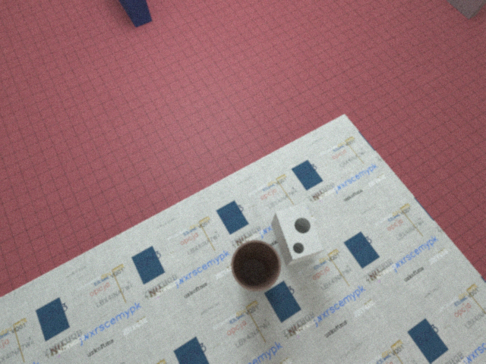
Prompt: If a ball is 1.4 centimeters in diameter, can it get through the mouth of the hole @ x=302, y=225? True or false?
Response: true

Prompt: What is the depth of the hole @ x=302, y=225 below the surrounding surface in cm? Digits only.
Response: 4.2

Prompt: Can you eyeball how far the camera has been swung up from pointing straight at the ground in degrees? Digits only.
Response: 22

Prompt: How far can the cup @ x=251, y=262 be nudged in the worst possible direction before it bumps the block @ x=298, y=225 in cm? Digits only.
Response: 2.5

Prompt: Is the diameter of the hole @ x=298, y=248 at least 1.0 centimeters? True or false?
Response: true

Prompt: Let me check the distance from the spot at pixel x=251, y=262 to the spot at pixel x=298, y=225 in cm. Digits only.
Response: 10.4

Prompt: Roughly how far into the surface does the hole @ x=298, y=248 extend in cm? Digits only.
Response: 3.0

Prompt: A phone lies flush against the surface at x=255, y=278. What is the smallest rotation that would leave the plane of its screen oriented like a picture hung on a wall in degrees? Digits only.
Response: 90

